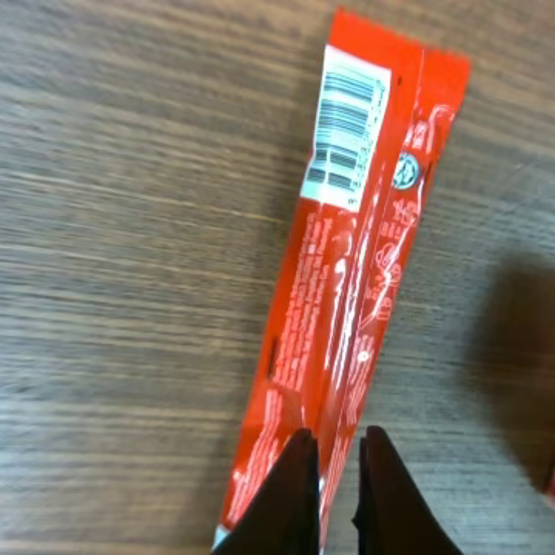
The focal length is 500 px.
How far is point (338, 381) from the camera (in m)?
0.110
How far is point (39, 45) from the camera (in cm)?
9.7
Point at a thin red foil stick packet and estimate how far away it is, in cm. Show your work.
Location: (393, 84)
Endpoints: (279, 276), (393, 302)
Size in the image = √((393 - 279)² + (302 - 276)²) = 117 px
Physical size ≈ 2.7 cm
Distance = focal length · physical size / size in the image = 500 · 2.7 / 117 = 11.5 cm
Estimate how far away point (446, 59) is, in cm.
11.1
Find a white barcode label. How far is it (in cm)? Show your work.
Location: (356, 79)
Endpoints: (333, 204), (359, 58)
Size in the image = √((359 - 333)² + (204 - 58)²) = 148 px
Physical size ≈ 3.1 cm
Distance = focal length · physical size / size in the image = 500 · 3.1 / 148 = 10.5 cm
